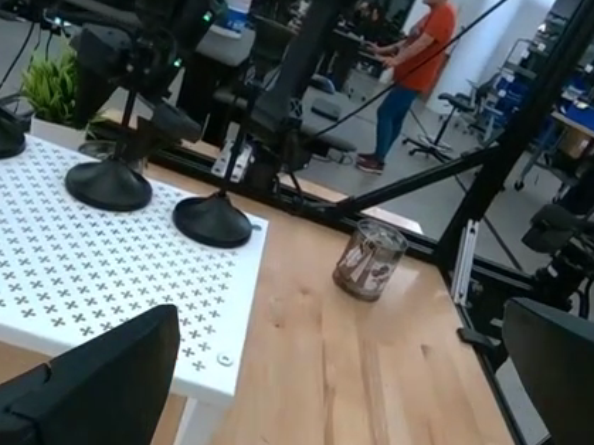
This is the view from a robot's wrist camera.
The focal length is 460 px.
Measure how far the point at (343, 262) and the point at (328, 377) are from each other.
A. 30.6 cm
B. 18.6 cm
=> B
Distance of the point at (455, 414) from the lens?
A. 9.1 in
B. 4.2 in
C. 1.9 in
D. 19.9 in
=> D
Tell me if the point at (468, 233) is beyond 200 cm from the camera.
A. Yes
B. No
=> B
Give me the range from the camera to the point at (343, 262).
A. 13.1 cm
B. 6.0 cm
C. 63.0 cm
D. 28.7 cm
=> C
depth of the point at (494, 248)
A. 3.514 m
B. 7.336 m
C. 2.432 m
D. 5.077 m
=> A
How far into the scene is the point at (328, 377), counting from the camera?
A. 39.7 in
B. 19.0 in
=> B
